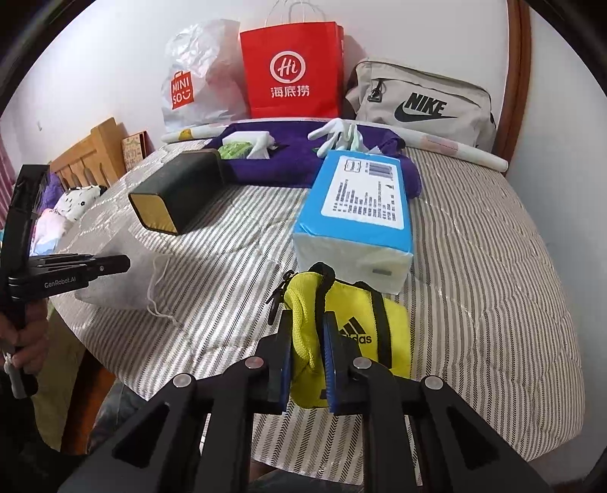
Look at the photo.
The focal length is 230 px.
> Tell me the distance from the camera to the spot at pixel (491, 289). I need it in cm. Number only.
18.8
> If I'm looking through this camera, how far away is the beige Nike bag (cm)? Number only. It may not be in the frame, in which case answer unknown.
37.0
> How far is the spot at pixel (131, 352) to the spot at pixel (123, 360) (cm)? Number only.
1.2
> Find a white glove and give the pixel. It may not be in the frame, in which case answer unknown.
(338, 137)
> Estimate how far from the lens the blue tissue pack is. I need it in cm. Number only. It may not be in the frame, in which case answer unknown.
18.1
